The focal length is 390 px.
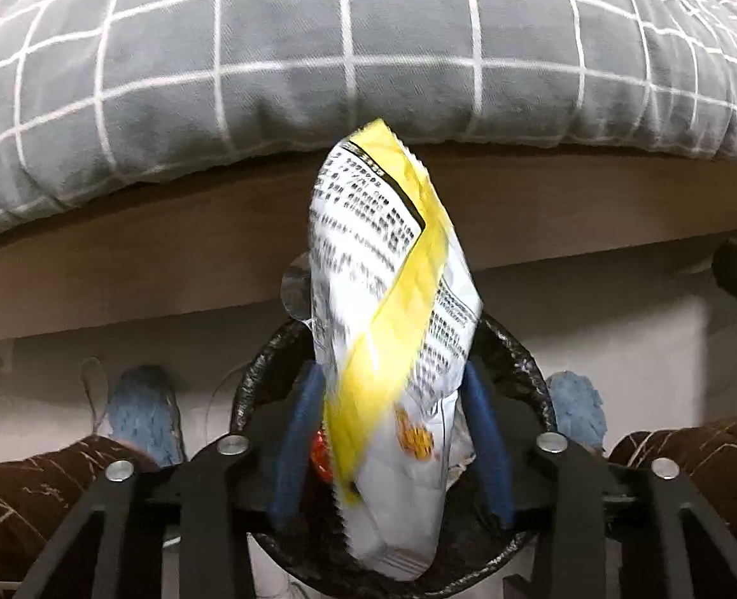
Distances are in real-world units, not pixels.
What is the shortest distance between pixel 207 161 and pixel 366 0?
8.6 cm

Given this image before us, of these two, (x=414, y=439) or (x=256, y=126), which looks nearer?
(x=414, y=439)

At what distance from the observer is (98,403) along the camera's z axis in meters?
0.530

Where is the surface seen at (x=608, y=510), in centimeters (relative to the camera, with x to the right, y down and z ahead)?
(4.8, 4.4, 6.0)

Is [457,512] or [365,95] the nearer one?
[365,95]

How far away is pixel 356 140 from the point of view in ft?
0.340

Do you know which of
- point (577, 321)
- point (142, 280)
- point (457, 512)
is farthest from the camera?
point (577, 321)

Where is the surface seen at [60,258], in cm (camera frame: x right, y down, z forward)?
(-20.4, -2.3, 19.8)

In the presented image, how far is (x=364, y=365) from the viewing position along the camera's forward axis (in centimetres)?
9.1

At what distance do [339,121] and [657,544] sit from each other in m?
0.154

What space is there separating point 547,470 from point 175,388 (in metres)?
0.592

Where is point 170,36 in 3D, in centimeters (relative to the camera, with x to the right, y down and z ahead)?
(-7.4, -9.4, 10.5)

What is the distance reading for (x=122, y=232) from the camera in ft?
0.625

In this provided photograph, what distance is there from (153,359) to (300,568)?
1.417 feet

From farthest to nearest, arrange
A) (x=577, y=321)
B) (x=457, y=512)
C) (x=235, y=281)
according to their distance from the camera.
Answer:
(x=577, y=321) > (x=457, y=512) > (x=235, y=281)

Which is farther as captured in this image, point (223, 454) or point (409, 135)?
point (409, 135)

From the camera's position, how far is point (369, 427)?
0.091m

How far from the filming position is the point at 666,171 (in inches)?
8.58

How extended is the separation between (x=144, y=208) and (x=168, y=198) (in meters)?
0.016

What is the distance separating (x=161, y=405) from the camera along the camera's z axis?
1.650 ft

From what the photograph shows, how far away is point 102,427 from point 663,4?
2.715ft

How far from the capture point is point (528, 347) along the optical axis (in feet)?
1.907

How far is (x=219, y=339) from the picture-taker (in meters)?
0.574
